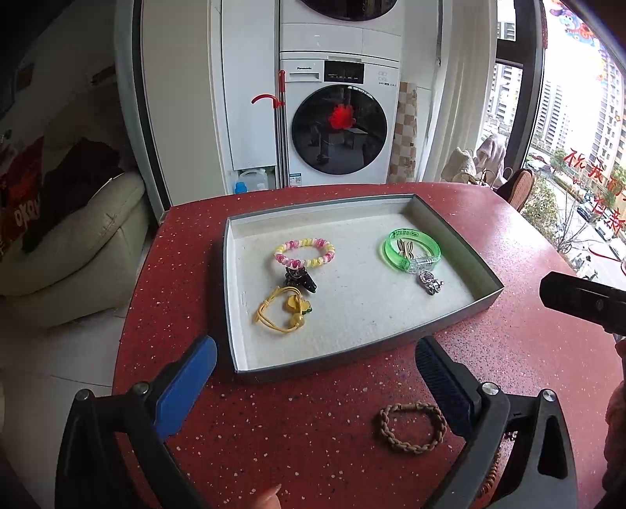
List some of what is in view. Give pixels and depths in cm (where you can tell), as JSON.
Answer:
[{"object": "pink-and-yellow bead bracelet", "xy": [304, 253]}, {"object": "yellow hair tie", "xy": [284, 309]}, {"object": "silver charm", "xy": [429, 281], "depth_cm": 25.5}, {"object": "black clip", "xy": [299, 278], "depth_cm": 24.7}, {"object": "green bangle", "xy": [410, 250]}]

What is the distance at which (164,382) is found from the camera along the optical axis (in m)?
0.07

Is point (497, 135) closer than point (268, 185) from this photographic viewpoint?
Yes

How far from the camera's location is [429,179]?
118.8 cm

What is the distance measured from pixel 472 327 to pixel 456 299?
0.126ft

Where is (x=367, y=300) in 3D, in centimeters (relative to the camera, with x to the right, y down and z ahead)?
(5.3, 3.4, 24.6)

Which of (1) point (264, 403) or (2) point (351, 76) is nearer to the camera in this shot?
(1) point (264, 403)

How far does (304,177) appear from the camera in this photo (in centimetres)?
121.7

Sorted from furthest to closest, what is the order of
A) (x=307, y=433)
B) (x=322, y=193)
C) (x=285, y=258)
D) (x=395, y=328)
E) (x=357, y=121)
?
(x=357, y=121), (x=322, y=193), (x=285, y=258), (x=395, y=328), (x=307, y=433)

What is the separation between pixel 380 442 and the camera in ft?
0.49

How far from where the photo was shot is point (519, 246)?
32.9 centimetres

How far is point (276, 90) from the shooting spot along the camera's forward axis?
79.1 cm

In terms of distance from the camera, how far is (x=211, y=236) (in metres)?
0.33

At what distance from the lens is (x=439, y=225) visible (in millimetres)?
315

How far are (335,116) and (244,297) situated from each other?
42.95 inches

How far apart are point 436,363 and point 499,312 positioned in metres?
0.24

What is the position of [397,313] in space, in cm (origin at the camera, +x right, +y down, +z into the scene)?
(8.4, 4.6, 23.5)

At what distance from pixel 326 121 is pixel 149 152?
32.11 inches
